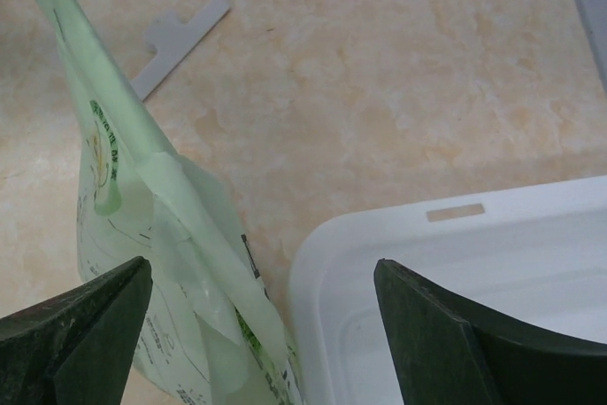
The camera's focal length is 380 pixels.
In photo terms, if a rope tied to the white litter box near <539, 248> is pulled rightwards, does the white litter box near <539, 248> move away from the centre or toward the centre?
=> Away from the centre.
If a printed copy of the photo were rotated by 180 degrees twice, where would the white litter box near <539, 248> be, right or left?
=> Right.
